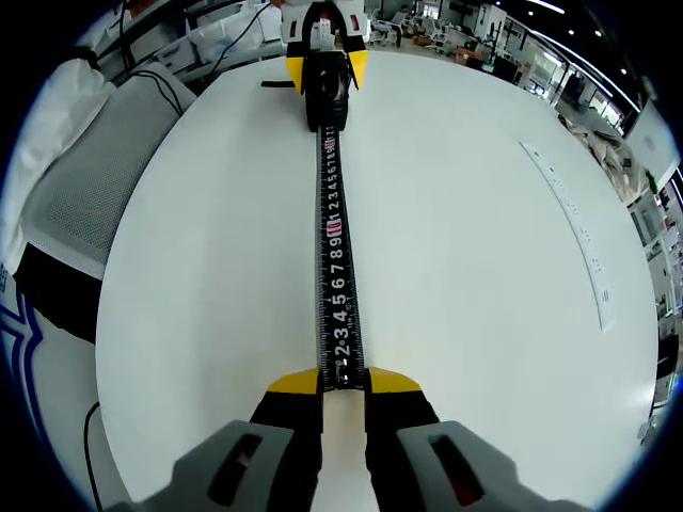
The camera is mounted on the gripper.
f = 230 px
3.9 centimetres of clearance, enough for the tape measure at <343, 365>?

Yep.

